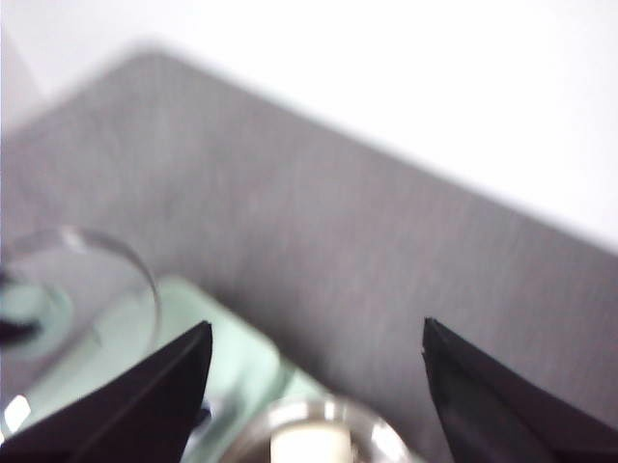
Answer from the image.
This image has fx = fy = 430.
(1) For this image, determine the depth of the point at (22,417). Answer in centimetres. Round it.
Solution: About 37 cm.
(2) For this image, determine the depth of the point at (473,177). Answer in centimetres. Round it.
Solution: About 63 cm.
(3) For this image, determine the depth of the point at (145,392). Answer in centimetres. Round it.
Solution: About 8 cm.
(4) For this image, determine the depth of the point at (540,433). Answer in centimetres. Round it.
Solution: About 7 cm.
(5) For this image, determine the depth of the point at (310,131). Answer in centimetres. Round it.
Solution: About 70 cm.
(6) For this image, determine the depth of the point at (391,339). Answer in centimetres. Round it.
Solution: About 50 cm.
